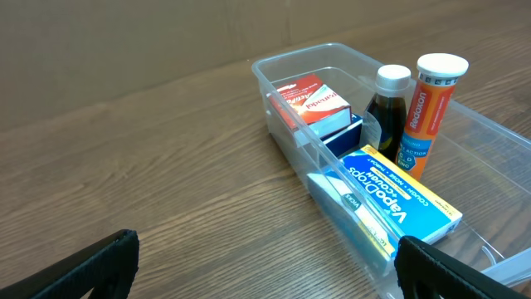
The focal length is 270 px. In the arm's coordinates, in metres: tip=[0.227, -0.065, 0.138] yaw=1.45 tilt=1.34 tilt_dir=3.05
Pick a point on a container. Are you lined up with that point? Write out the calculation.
Container: pixel (302, 156)
Spot straight below the gripper: below the image
Offset right in the image ≈ 0.026 m
Offset up in the image ≈ 0.161 m
Image right, in the arm's axes = (cos(yaw), sin(yaw)) = (cos(1.45), sin(1.45)) = (0.121, 0.993)
Image up, in the arm's axes = (-sin(yaw), cos(yaw)) = (-0.993, 0.121)
Move = offset right * image right + offset up * image up = 0.026 * (0.121, 0.993) + 0.161 * (-0.993, 0.121) = (-0.157, 0.045) m
Target = tip + move = (0.227, -0.065) + (-0.157, 0.045) = (0.070, -0.020) m
Distance to move = sqrt((-0.157)^2 + 0.045^2) = 0.163 m
Lined up (within 0.02 m)? 0.163 >= 0.02, so no
